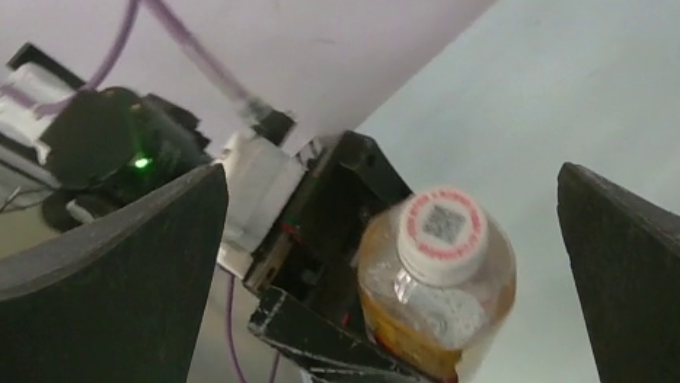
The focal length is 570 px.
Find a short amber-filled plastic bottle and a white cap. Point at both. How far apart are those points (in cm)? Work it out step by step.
Short amber-filled plastic bottle: at (436, 274), depth: about 20.6 cm
White cap: at (441, 223), depth: about 20.4 cm
Offset in the image plane: about 1.9 cm
Depth offset = 20.6 - 20.4 = 0.2 cm
Distance = sqrt(offset in the image plane^2 + depth offset^2) = sqrt(1.9^2 + 0.2^2) = 1.9 cm
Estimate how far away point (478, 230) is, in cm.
20.2
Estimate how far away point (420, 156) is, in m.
0.757
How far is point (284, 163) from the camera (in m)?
0.252
